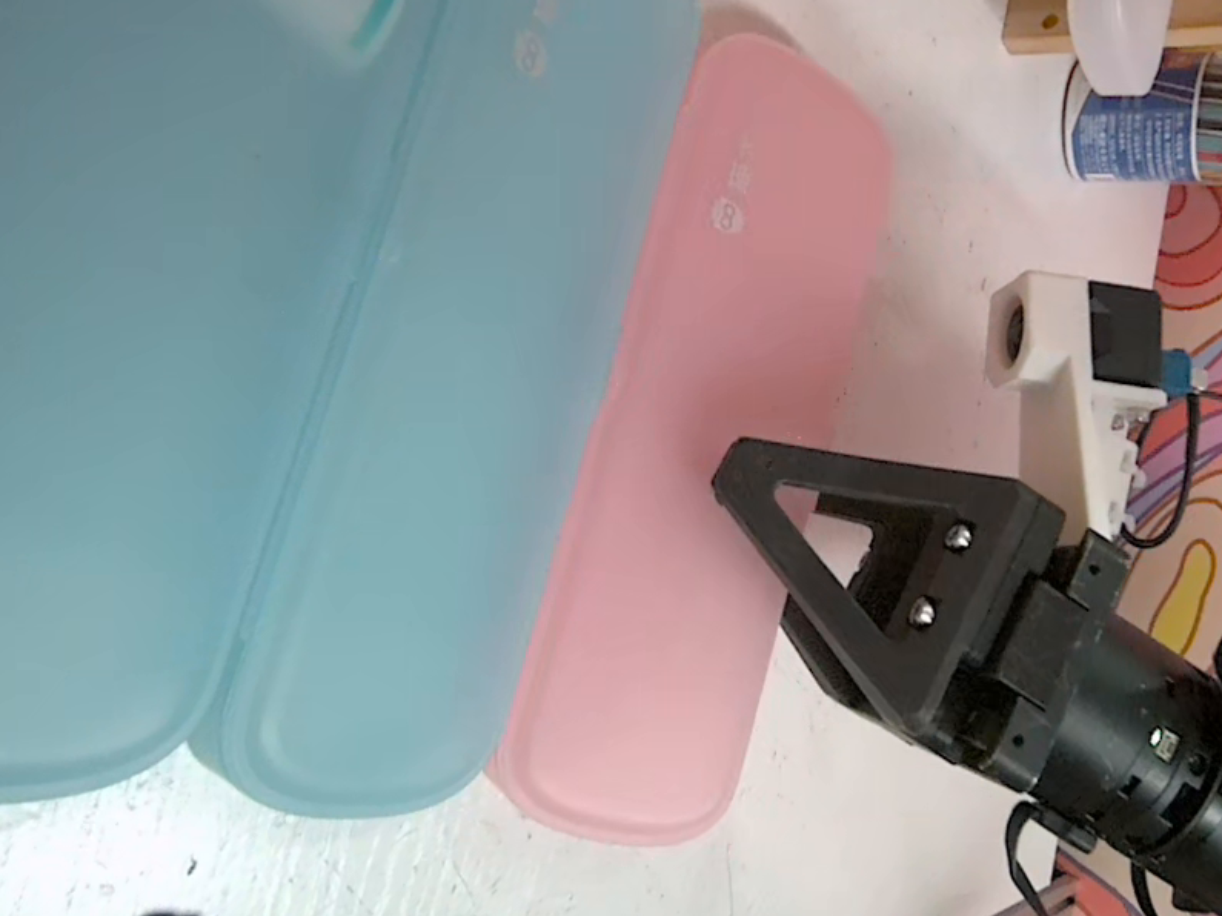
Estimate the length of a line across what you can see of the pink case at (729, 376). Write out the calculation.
Physical size ≈ 23.6 cm
Edge pixels: (595, 838), (819, 70)
Size in pixels = √((819 − 595)² + (838 − 70)²) = 800 px
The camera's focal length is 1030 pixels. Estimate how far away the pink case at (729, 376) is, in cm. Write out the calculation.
Depth = focal length × physical size / size in pixels = 1030 × 23.6 / 800 = 30.4 cm
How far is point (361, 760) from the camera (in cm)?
22.2
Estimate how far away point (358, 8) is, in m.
0.204
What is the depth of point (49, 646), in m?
0.170
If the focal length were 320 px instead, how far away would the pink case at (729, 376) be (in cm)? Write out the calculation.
Depth = focal length × physical size / size in pixels = 320 × 23.6 / 800 = 9.4 cm
